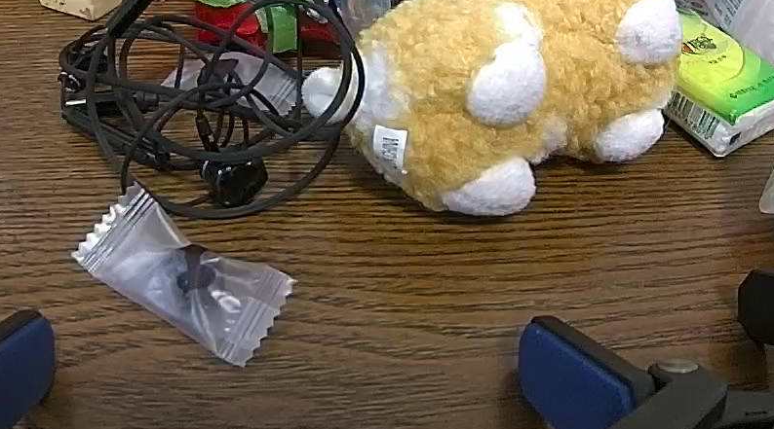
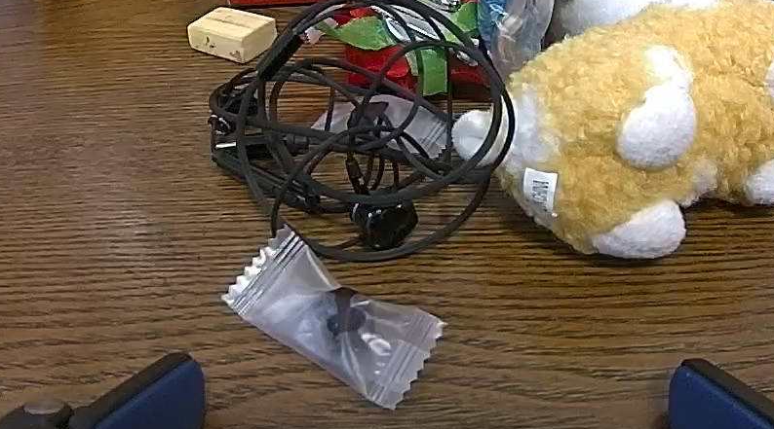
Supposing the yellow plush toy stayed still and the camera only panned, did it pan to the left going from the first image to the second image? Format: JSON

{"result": "yes"}

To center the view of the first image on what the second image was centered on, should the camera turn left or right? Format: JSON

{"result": "left"}

